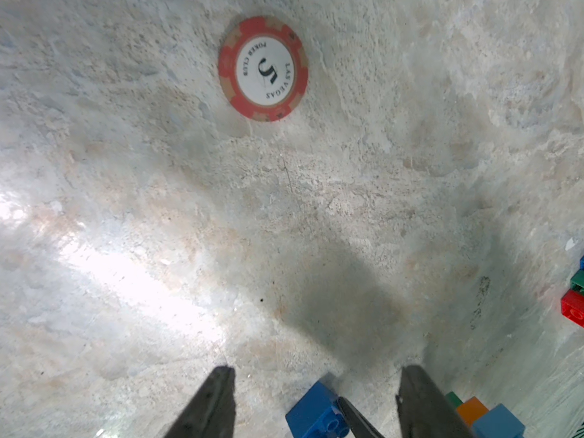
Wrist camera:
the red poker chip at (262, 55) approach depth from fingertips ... 0.084 m.
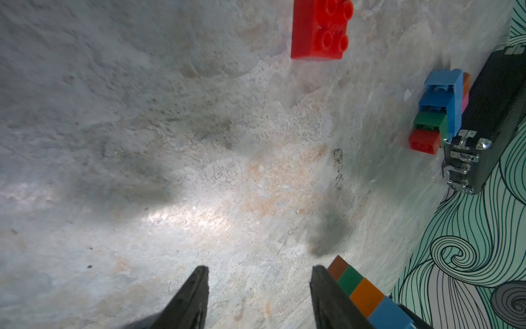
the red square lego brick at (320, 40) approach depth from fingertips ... 0.069 m.
